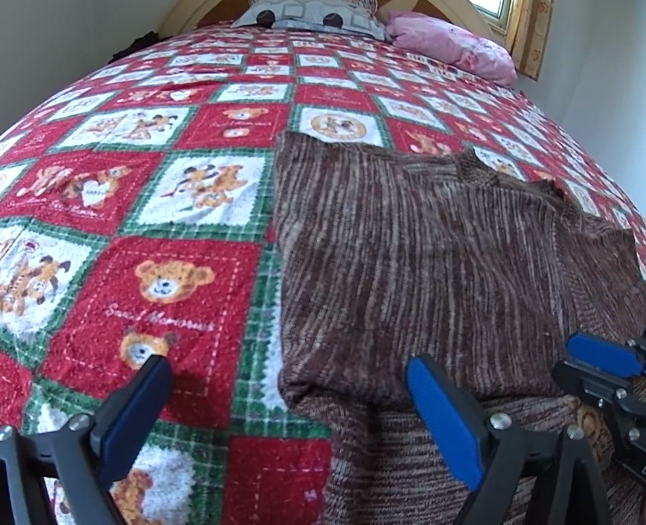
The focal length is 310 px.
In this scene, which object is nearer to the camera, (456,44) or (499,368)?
(499,368)

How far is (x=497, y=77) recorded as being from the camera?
3.044 ft

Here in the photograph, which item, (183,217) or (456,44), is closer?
(183,217)

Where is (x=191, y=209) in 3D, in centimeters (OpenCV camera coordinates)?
(-7.7, -3.2, 16.7)

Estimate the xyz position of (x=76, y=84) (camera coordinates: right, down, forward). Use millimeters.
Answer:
(-493, -383, 391)

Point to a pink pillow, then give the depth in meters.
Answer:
(452, 43), 0.897 meters

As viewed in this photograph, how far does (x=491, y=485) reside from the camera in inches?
1.79

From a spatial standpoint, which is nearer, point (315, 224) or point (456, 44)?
point (315, 224)

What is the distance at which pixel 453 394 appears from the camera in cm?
8.3

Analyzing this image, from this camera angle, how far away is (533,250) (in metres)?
0.180

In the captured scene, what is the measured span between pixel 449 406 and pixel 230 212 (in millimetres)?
149

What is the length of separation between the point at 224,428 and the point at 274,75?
449 mm

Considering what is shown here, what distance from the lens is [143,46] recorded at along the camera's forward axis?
978 mm

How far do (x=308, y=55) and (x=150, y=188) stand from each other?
54.0 cm

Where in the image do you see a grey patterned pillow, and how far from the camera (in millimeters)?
(311, 14), 909 millimeters

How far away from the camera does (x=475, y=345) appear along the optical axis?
0.412 ft

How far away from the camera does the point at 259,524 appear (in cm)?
7.2

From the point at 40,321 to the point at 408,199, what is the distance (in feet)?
0.706

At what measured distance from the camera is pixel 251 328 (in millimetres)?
123
